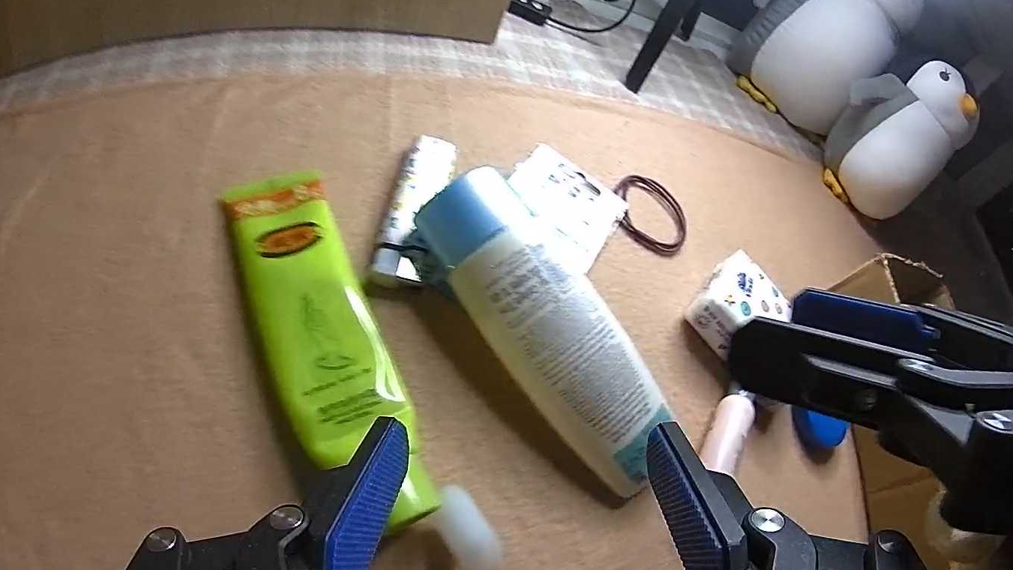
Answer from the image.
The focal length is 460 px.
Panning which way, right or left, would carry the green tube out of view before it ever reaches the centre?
right
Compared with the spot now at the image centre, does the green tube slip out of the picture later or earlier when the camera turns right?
earlier
